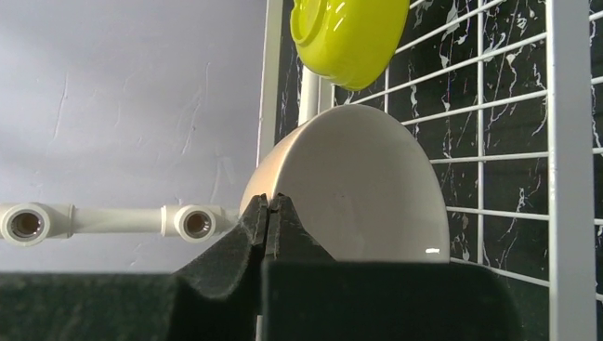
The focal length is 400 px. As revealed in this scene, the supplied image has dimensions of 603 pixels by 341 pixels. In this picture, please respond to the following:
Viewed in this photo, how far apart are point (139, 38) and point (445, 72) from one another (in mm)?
509

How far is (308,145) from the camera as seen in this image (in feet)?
0.533

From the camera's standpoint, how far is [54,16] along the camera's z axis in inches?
22.78

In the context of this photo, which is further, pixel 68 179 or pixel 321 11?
pixel 68 179

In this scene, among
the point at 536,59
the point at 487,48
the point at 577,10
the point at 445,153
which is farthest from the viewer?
the point at 445,153

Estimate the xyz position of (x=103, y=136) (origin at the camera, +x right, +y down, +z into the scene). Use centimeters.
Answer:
(-30.6, -5.3, 61.2)

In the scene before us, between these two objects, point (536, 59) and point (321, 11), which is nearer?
point (536, 59)

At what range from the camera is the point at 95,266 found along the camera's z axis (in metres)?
0.613

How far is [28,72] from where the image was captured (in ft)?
1.874

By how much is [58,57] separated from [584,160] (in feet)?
2.200

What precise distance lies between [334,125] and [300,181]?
2.7cm

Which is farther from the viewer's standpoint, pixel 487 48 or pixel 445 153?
pixel 445 153

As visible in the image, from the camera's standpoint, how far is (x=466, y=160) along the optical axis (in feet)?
0.879

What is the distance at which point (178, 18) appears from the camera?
2.112 ft

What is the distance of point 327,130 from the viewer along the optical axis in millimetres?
167

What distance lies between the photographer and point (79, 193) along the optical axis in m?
0.602

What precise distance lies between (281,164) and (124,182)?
547 mm

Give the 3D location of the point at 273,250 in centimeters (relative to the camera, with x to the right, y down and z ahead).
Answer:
(-0.6, 1.8, 9.2)

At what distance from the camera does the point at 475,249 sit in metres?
0.258

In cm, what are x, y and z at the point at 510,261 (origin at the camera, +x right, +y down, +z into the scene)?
(12.0, 5.2, 23.4)

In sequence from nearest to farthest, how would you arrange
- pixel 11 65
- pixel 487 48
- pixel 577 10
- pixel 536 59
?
pixel 577 10, pixel 536 59, pixel 487 48, pixel 11 65

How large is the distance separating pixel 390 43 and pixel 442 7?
0.210 feet

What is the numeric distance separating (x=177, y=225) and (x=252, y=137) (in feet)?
1.037
